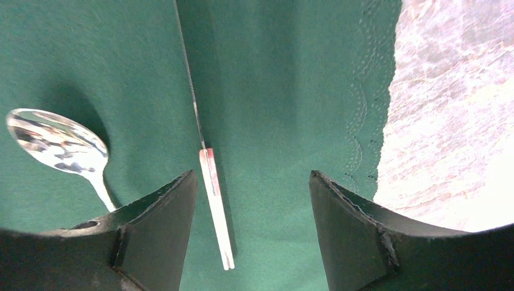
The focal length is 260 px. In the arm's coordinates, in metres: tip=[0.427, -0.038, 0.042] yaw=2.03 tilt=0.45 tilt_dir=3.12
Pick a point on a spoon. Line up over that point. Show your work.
Spoon: at (61, 143)
Going straight down, the gripper lands at: (244, 152)
Error right in the image ≈ -0.096 m
Error up in the image ≈ 0.025 m
Image right, in the arm's axes = (cos(yaw), sin(yaw)) = (cos(2.03), sin(2.03)) = (-0.443, 0.896)
Image up, in the arm's axes = (-sin(yaw), cos(yaw)) = (-0.896, -0.443)
Move = error right × image right + error up × image up = -0.096 × (-0.443, 0.896) + 0.025 × (-0.896, -0.443) = (0.020, -0.097) m
Target = tip + move = (0.427, -0.038) + (0.020, -0.097) = (0.447, -0.135) m
Length of the move = √(0.020² + (-0.097)²) = 0.099 m
Lined up already (within 0.02 m)? 0.099 ≥ 0.02, so no
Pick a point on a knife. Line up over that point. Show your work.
Knife: at (208, 163)
Going straight down, the gripper lands at: (244, 152)
Error right in the image ≈ -0.024 m
Error up in the image ≈ -0.004 m
Image right, in the arm's axes = (cos(yaw), sin(yaw)) = (cos(2.03), sin(2.03)) = (-0.443, 0.896)
Image up, in the arm's axes = (-sin(yaw), cos(yaw)) = (-0.896, -0.443)
Move = error right × image right + error up × image up = -0.024 × (-0.443, 0.896) + (-0.004) × (-0.896, -0.443) = (0.014, -0.020) m
Target = tip + move = (0.427, -0.038) + (0.014, -0.020) = (0.441, -0.058) m
Length of the move = √(0.014² + (-0.020)²) = 0.024 m
Lined up already (within 0.02 m)? 0.024 ≥ 0.02, so no
